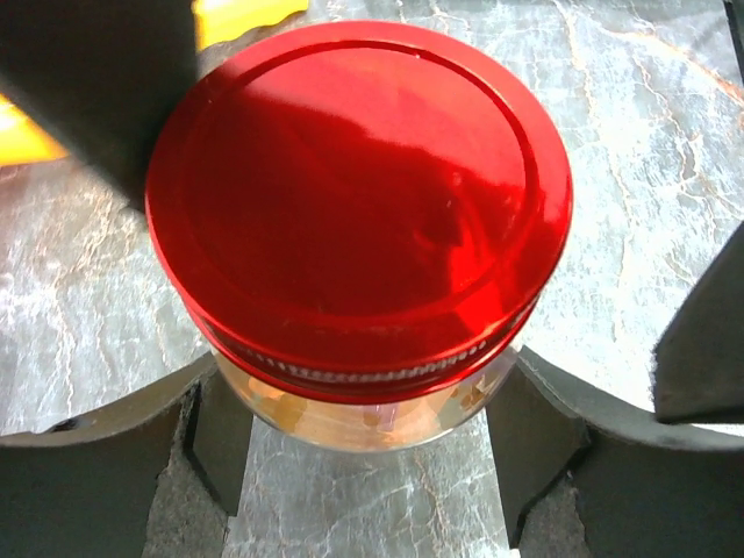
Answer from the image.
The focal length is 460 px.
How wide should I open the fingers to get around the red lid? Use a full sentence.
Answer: The real-world width of the red lid is close to 6.4 cm.
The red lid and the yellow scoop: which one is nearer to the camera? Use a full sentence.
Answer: Looking at the red lid and the yellow scoop, what sits nearer the lens is the red lid.
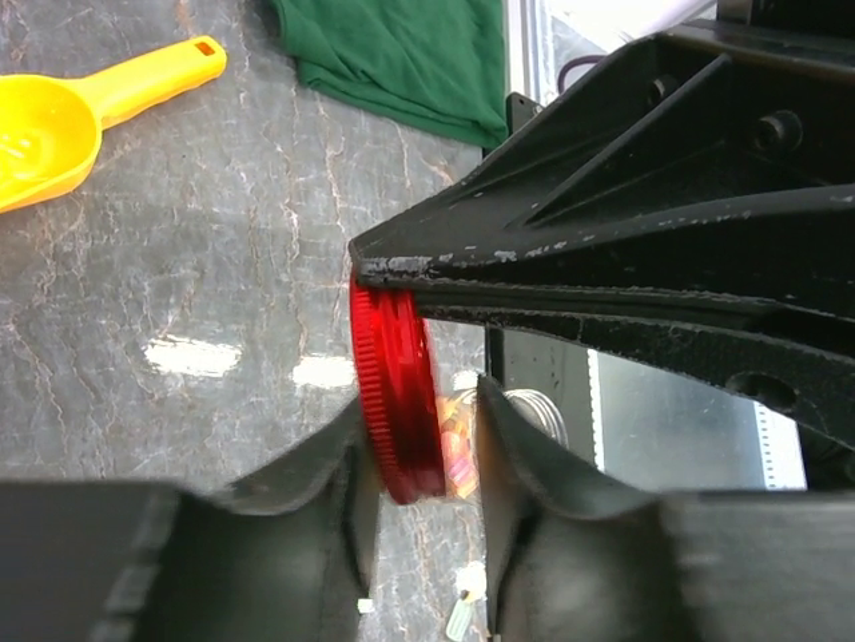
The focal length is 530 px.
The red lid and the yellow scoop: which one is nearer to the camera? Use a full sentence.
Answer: Looking at the red lid and the yellow scoop, what sits nearer the lens is the red lid.
